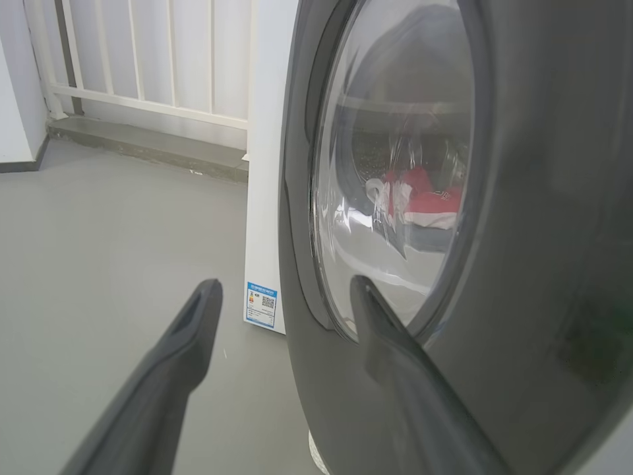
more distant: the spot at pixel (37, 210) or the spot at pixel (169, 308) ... The spot at pixel (37, 210).
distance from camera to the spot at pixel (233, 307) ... 777 mm.
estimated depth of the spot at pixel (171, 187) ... 1162 mm.
